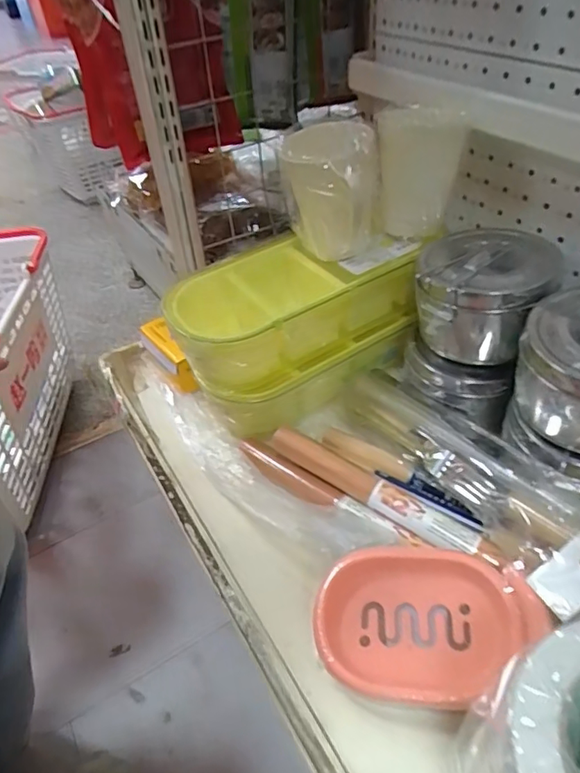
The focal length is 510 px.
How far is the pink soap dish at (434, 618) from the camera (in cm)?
36.9
